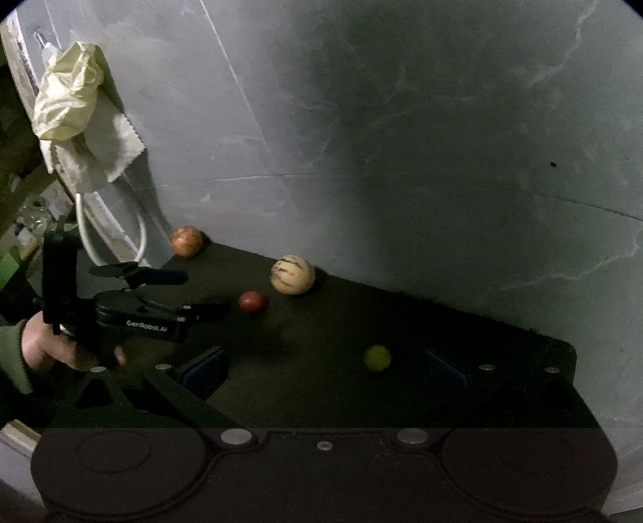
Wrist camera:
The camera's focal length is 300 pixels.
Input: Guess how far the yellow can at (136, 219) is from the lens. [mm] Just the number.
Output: not found
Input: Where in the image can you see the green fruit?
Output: (377, 357)
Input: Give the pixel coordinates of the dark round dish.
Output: not in view
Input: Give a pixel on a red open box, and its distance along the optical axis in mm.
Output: not visible
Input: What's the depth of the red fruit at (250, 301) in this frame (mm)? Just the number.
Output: 377
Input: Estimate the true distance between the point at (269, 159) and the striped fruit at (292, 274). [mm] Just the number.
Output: 138
